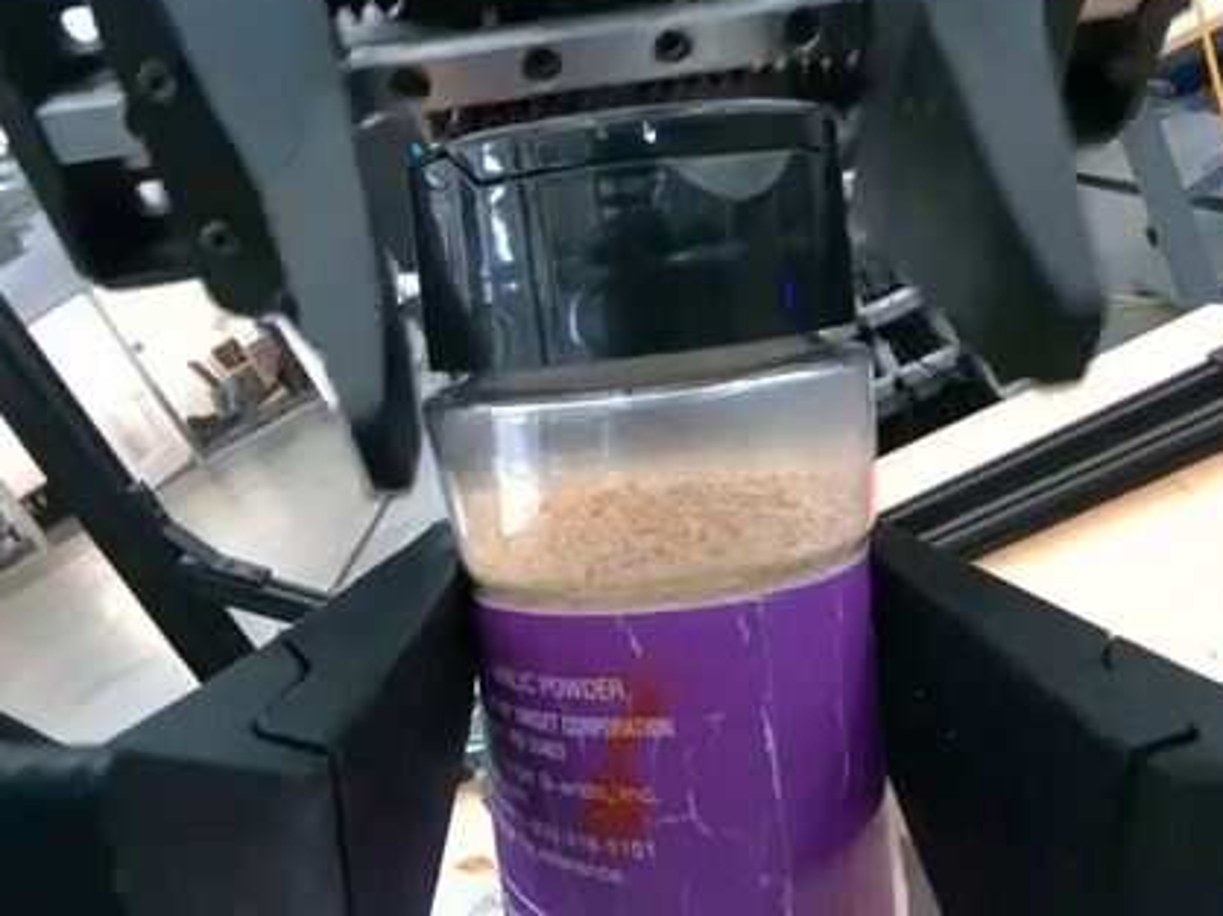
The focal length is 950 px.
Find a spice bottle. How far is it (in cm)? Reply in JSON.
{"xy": [650, 422], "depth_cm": 7.8}
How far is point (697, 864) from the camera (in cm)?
8.1
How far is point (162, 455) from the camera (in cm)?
469.9
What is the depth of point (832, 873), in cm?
8.3
